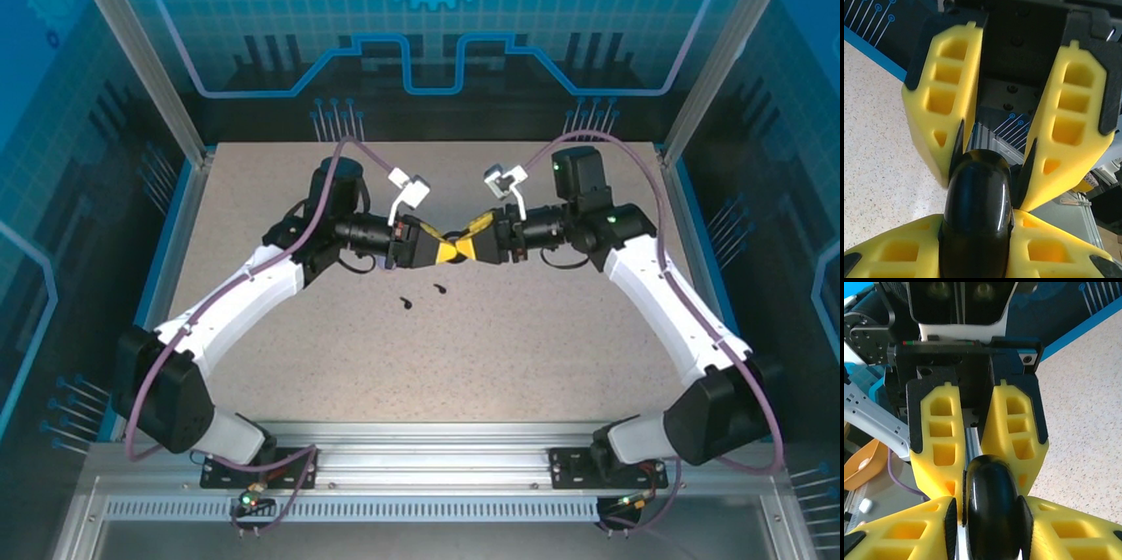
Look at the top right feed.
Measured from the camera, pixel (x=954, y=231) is 6.6cm away.
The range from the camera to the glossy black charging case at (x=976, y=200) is 6.7cm.
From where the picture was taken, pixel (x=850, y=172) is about 39.2cm away.
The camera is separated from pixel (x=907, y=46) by 64.3cm.
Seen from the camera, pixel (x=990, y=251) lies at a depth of 6.7cm.
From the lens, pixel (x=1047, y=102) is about 9.2cm away.
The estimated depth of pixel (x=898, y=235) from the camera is 7.1cm.
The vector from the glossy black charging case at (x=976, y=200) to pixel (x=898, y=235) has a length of 2.6cm.
